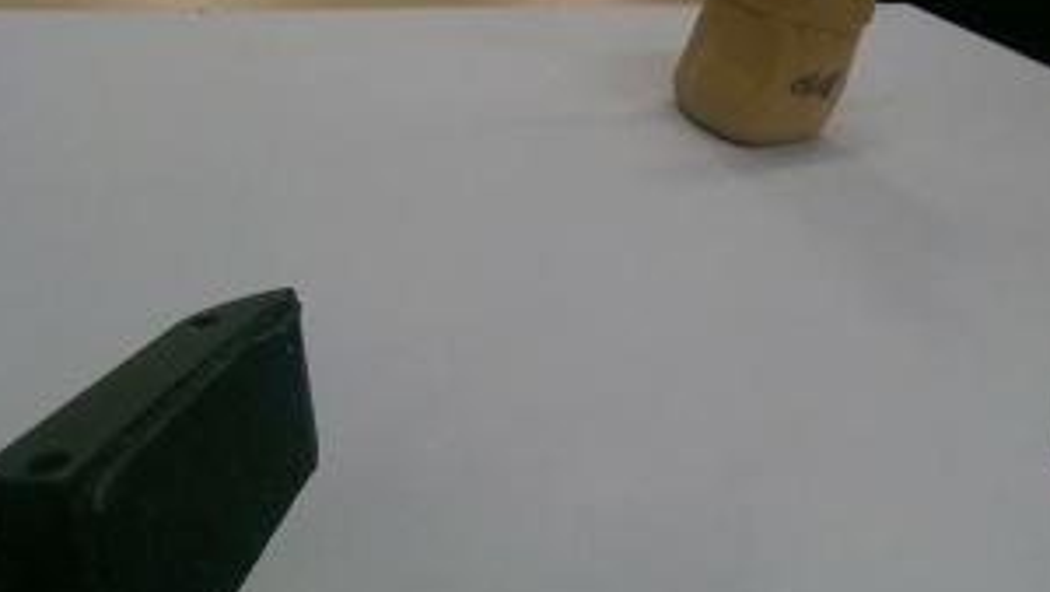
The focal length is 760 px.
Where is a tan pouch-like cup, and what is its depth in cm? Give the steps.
Position in the image: (771, 47)
Edges: (702, 15), (848, 75)
Size in the image = √((848 − 702)² + (75 − 15)²) = 158 px
True size ≈ 7.5 cm
Distance = focal length × true size ÷ size in the image = 760 × 7.5 ÷ 158 = 36.1 cm
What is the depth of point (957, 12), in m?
1.275
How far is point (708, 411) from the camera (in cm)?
21.3
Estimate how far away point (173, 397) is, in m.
0.066
